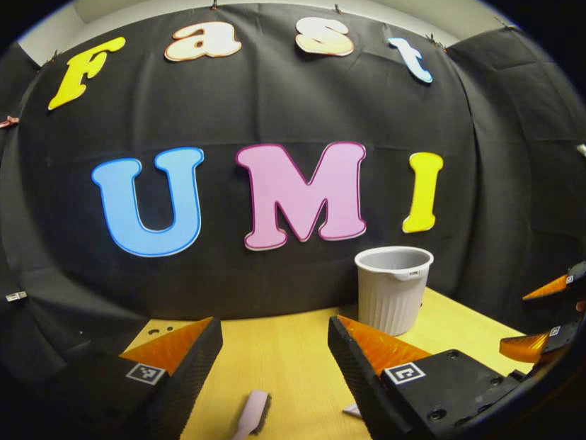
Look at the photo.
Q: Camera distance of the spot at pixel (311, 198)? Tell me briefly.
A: 589mm or so.
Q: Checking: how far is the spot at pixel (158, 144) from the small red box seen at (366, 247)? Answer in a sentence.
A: I don't see any small red box in this image.
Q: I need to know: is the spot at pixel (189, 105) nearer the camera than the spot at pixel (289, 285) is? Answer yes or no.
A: Yes
